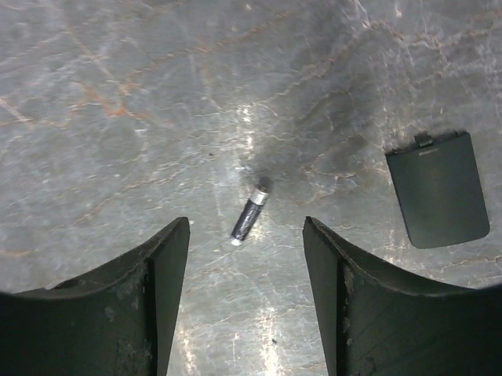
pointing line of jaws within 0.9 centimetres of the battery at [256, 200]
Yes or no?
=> no
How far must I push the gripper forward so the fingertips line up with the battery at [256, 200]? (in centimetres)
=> About 2.9 centimetres, forward only.
